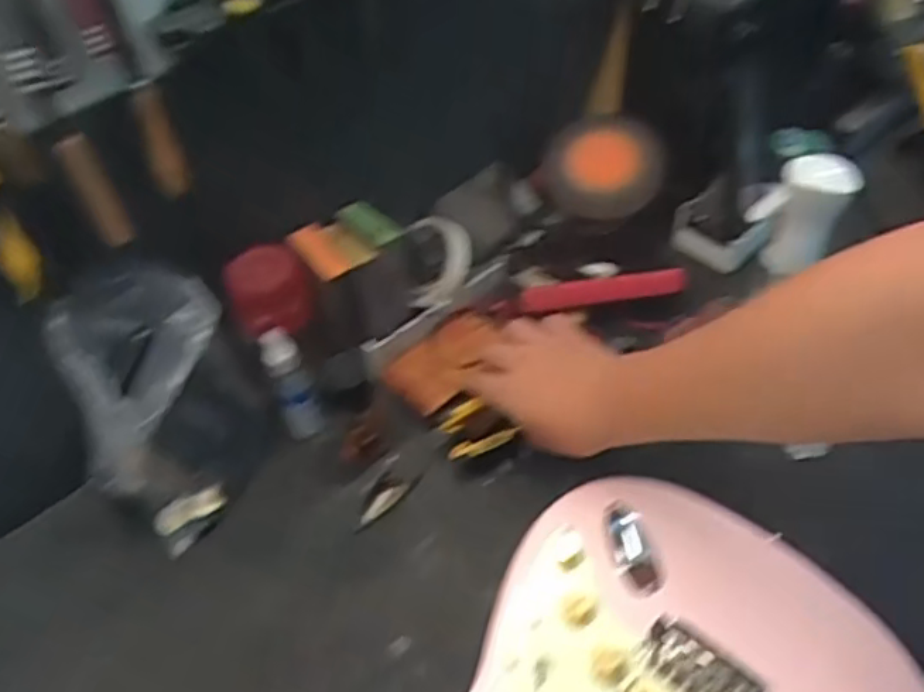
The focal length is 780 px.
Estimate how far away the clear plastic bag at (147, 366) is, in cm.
64.6
